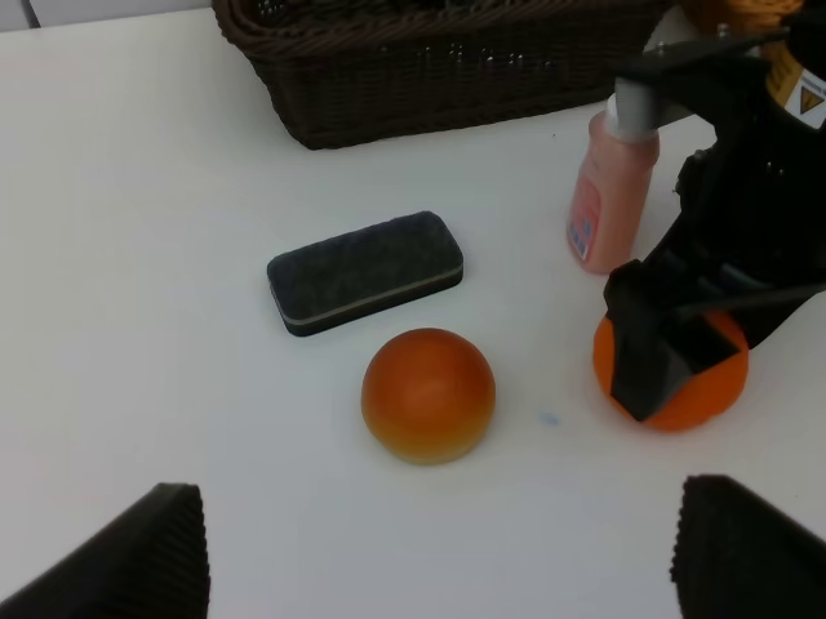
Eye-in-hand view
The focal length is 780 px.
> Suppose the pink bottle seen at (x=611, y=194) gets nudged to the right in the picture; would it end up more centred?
no
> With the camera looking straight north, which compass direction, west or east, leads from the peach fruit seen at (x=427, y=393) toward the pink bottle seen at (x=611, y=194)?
east
